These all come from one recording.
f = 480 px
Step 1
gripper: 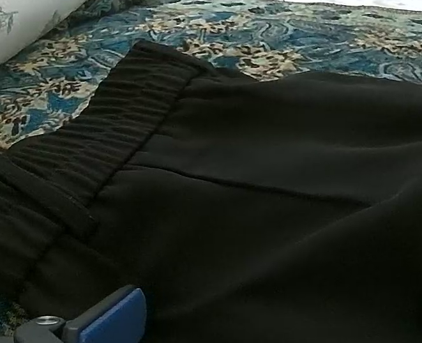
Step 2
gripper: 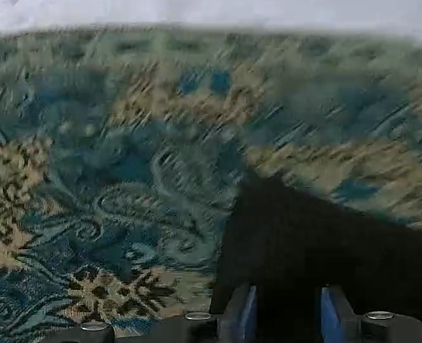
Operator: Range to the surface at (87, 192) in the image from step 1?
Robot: ~18.8cm
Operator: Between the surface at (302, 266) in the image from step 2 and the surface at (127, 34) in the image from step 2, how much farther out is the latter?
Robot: ~26.8cm
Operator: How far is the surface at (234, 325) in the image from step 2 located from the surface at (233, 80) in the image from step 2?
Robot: ~29.1cm
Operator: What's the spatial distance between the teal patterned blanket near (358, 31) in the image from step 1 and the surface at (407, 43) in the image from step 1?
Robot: ~5.0cm
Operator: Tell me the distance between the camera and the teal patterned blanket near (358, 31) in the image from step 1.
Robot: ~41.4cm
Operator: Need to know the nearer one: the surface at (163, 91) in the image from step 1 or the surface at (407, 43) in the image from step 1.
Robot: The surface at (163, 91) in the image from step 1
